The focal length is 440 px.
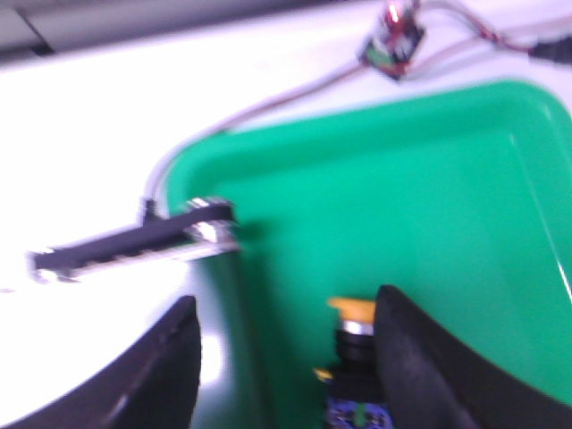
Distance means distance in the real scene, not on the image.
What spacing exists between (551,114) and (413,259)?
122 mm

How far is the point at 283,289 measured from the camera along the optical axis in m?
0.275

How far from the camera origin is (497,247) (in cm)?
28.4

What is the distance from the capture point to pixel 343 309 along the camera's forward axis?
0.249 m

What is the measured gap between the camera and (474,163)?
298 millimetres

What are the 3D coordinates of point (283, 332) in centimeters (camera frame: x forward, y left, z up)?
(26.8, 0.0, -7.8)

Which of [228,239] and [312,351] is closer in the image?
[228,239]

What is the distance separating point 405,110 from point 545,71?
0.390 feet

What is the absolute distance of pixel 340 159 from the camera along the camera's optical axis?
0.971ft

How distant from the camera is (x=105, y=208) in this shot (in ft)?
0.933

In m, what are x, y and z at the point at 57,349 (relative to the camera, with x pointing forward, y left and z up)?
(0.204, 0.104, -0.066)

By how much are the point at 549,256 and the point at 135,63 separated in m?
0.307

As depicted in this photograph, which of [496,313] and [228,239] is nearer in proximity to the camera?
[228,239]

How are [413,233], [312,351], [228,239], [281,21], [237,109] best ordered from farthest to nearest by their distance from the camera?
[281,21]
[237,109]
[413,233]
[312,351]
[228,239]

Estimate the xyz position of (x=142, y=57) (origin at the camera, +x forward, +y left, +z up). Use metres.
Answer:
(0.318, 0.101, 0.105)

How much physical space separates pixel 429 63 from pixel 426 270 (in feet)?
0.478

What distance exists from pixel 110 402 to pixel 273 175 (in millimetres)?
231

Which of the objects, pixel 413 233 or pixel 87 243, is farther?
pixel 413 233

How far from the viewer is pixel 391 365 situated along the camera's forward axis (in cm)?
10.1

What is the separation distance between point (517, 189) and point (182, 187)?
0.711ft

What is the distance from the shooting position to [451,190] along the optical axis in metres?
0.294

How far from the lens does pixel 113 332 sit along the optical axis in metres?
0.205

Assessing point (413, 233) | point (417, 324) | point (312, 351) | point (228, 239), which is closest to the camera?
point (417, 324)
